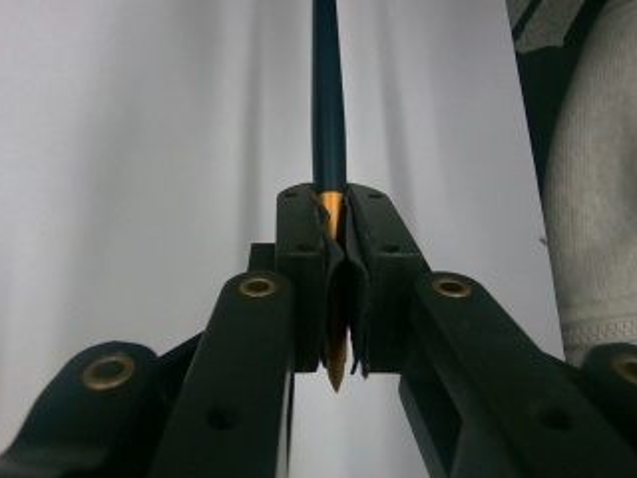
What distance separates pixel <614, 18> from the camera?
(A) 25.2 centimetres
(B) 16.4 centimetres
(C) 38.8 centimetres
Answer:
(A)
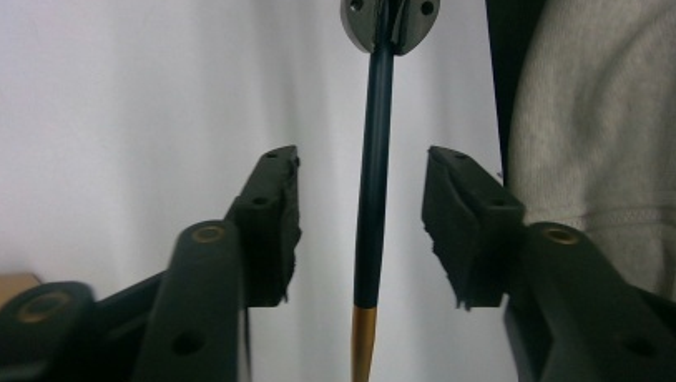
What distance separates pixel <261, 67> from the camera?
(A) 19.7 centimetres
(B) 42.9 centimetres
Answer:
(A)
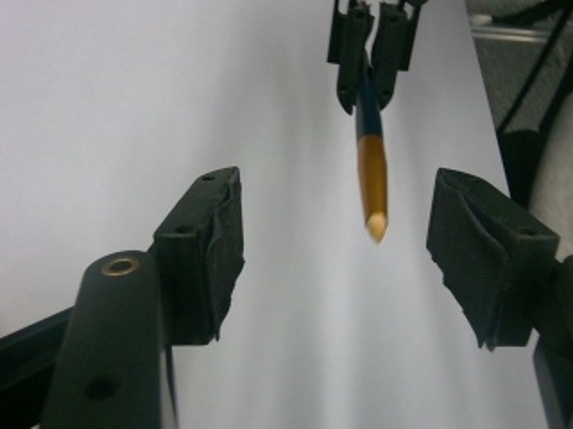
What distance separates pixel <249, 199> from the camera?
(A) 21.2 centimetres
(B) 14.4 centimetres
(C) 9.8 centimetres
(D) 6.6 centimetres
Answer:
(A)
